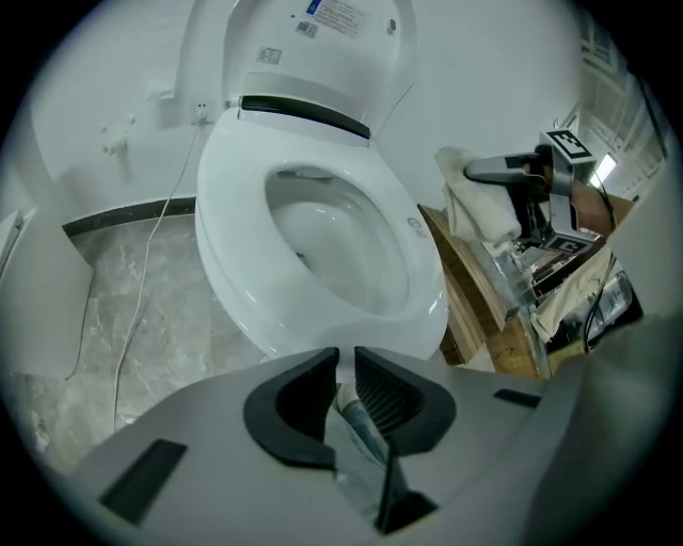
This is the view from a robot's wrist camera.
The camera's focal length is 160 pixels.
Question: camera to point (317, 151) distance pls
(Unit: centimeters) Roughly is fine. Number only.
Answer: 27

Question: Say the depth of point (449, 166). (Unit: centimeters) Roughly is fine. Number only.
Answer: 17

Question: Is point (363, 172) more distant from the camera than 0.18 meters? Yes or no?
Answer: Yes

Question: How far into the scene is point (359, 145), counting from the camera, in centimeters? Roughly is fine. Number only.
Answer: 33

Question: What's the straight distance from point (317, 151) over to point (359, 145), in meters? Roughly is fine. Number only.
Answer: 0.13

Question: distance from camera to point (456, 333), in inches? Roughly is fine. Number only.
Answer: 26

